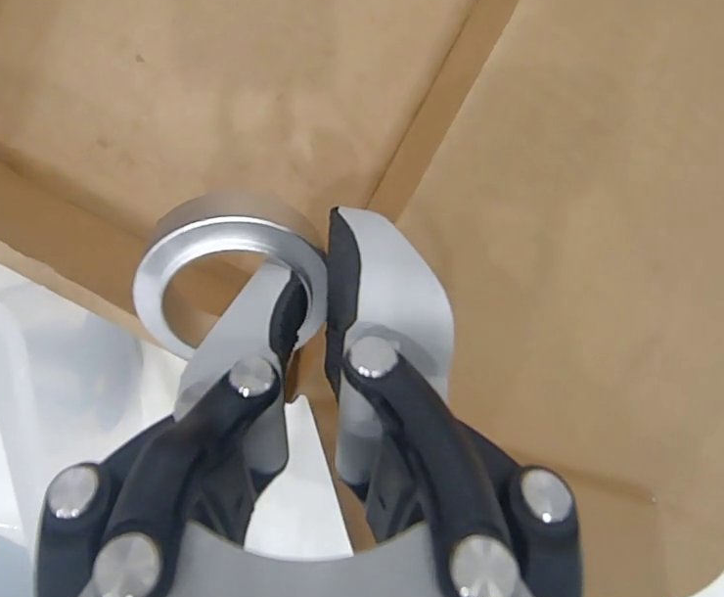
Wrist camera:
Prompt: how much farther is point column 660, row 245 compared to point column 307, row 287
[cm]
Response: 5.4 cm.

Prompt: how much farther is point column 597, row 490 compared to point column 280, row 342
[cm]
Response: 12.1 cm.

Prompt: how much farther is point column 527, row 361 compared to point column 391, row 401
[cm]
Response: 9.8 cm.

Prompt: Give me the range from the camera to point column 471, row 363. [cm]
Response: 17.3 cm.

